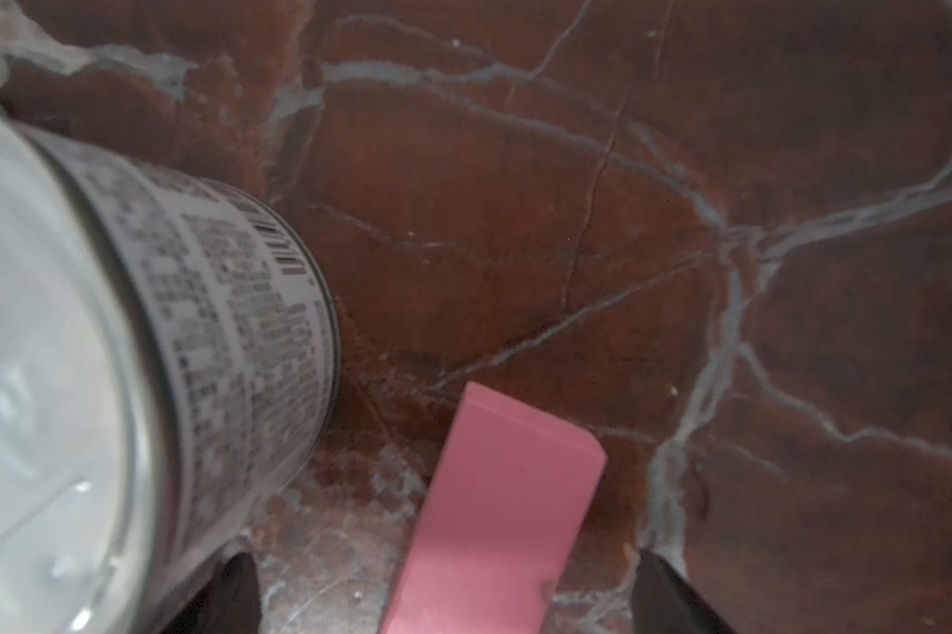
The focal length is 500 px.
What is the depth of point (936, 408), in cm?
10.1
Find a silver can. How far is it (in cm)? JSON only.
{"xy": [45, 346], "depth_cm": 5.2}
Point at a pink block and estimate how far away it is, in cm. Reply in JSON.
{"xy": [520, 463], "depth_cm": 9.5}
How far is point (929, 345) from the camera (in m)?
0.101
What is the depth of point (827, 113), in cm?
10.1
